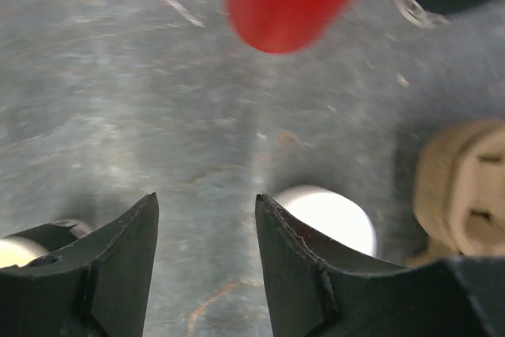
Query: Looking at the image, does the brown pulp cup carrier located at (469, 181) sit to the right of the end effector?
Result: Yes
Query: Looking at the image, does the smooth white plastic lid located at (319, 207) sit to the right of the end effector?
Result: Yes
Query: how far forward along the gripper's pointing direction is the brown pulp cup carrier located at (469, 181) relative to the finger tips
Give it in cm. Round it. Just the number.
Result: 5
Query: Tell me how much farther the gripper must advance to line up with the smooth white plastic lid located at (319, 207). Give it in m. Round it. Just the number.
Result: 0.06
